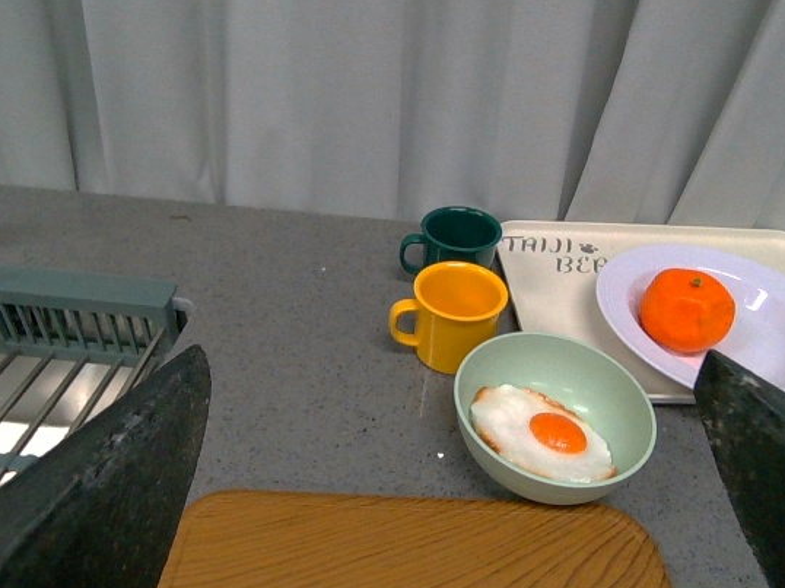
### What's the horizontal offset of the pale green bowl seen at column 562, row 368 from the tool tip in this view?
11.9 cm to the right.

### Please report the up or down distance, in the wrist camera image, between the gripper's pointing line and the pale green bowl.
22.7 cm down.

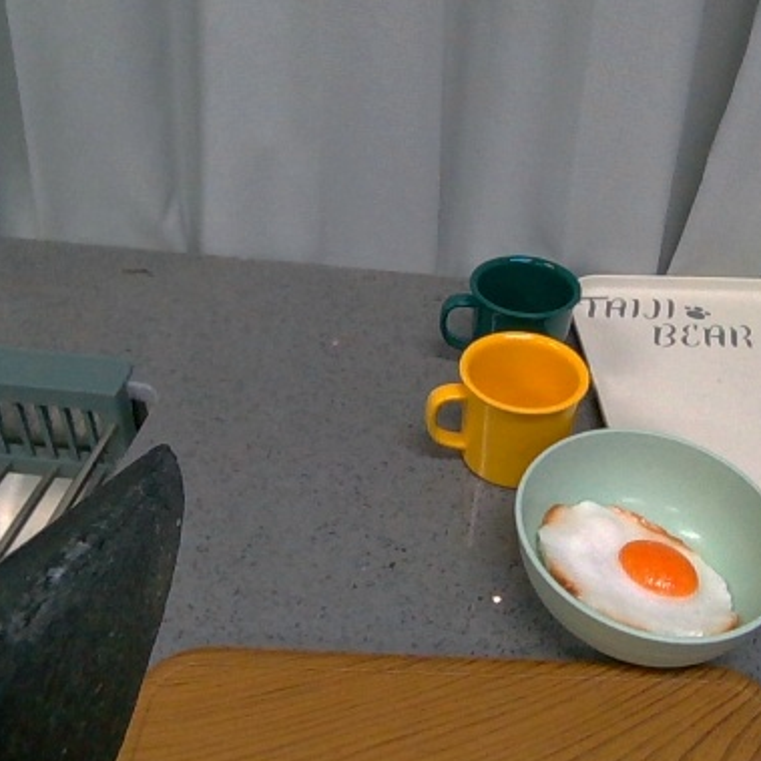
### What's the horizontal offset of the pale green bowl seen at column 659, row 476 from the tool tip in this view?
11.4 cm to the right.

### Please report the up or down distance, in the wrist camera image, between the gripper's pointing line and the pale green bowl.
22.6 cm down.

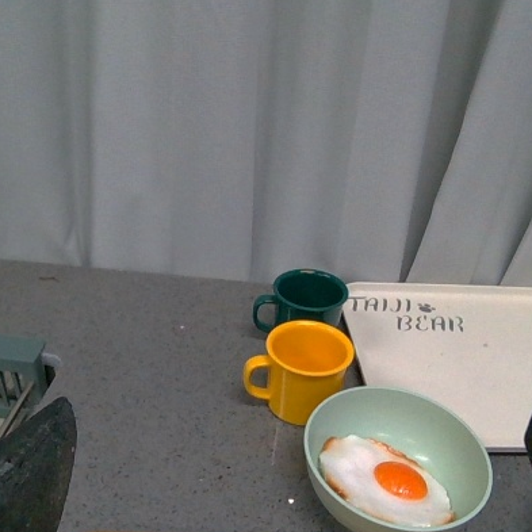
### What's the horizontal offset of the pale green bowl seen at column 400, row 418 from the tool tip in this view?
11.6 cm to the right.

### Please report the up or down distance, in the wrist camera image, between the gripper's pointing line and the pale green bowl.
22.6 cm down.

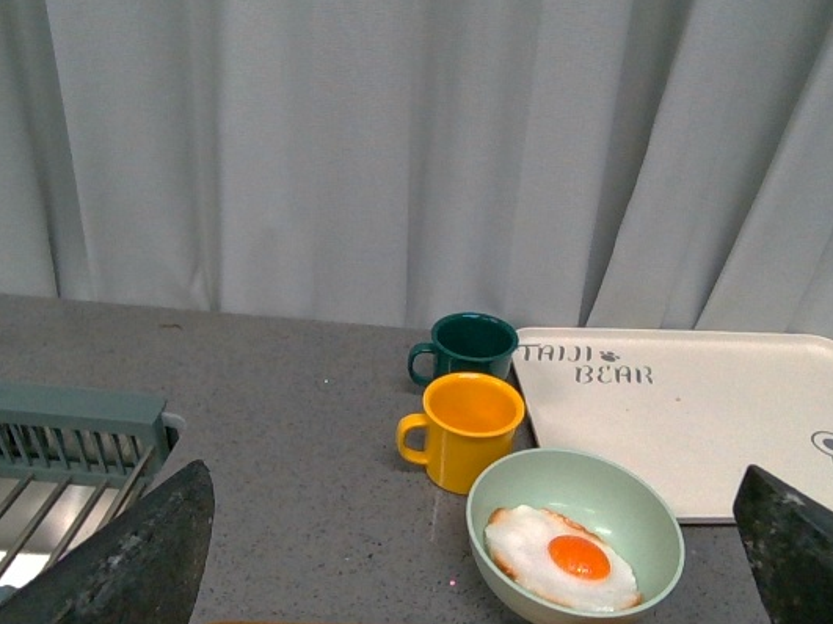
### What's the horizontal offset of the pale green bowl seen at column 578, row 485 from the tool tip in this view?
10.8 cm to the right.

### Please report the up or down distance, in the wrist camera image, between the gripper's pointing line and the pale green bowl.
22.5 cm down.

